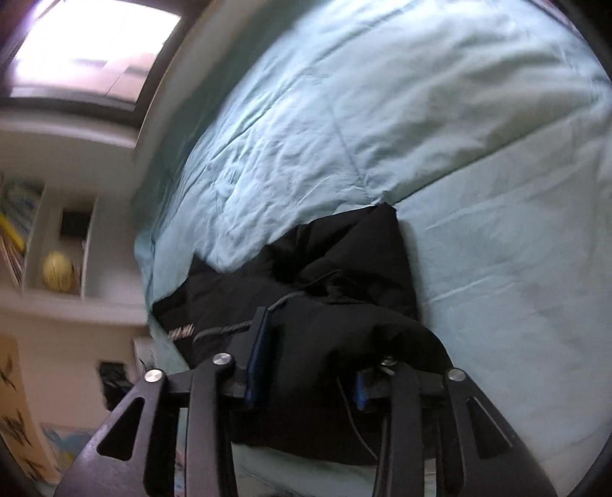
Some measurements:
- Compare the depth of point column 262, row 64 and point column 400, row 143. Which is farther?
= point column 262, row 64
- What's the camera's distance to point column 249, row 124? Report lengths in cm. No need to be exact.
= 53
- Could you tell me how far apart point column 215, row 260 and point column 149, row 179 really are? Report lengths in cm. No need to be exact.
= 80
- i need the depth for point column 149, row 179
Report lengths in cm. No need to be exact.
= 95
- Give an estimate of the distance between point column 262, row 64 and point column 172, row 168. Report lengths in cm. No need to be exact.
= 61
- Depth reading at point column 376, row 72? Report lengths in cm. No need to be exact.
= 30
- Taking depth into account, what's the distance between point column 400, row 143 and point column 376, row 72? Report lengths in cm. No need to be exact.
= 17
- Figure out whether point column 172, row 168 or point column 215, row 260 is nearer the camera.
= point column 215, row 260
